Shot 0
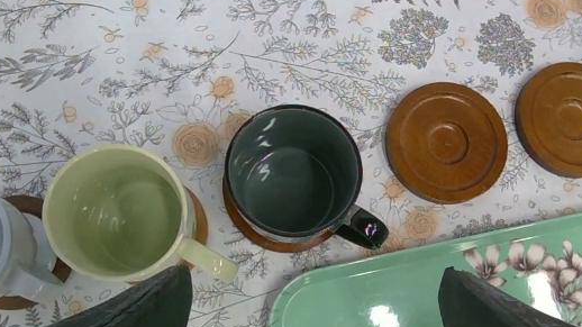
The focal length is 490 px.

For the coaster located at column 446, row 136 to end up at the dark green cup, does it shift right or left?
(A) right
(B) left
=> B
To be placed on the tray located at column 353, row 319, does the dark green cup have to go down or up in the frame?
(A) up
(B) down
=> B
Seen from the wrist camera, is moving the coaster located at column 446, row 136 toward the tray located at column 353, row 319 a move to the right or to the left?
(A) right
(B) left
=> B
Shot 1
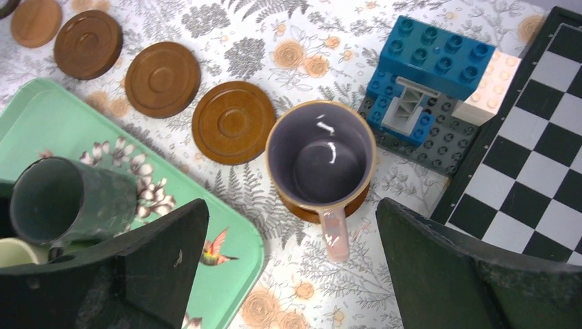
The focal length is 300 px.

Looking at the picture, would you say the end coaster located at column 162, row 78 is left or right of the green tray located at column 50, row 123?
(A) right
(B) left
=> A
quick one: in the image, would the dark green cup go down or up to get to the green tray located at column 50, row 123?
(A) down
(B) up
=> B
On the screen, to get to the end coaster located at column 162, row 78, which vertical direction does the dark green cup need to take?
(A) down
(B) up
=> B
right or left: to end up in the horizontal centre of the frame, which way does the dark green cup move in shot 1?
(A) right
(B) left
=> A
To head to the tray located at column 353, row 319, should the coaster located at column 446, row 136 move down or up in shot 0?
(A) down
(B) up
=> A
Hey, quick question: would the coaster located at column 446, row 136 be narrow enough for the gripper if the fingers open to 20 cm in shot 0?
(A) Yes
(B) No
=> A
